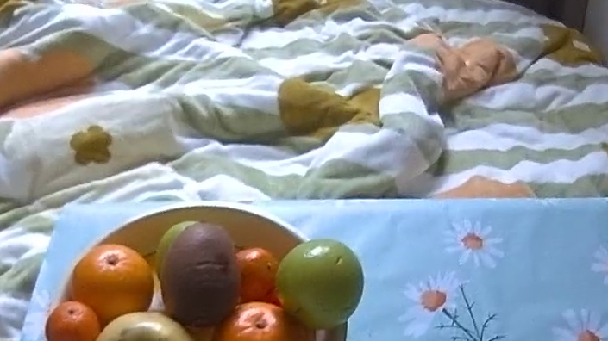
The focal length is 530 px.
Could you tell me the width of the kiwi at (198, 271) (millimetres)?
The kiwi at (198, 271): about 48 millimetres.
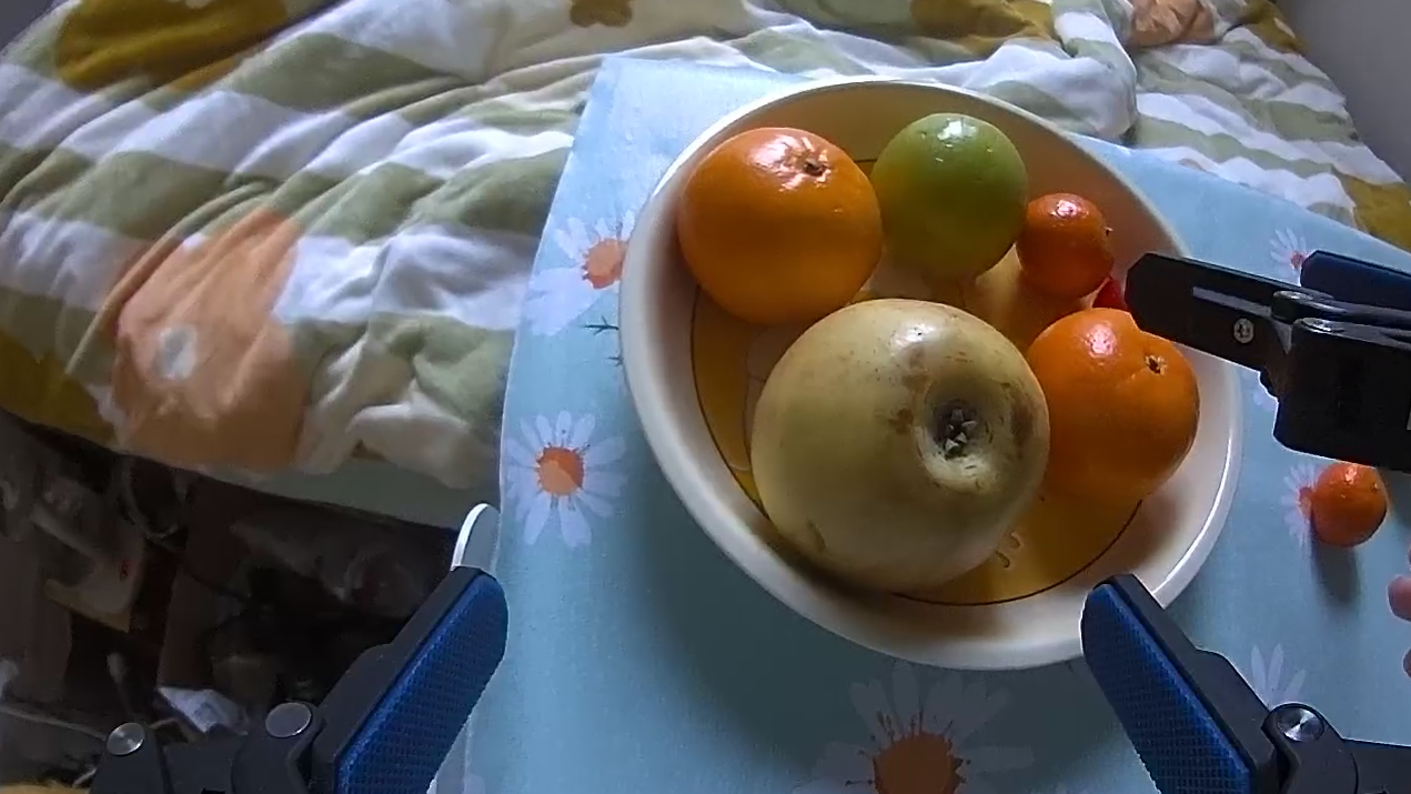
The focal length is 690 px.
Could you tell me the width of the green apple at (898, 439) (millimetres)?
The green apple at (898, 439): about 64 millimetres.
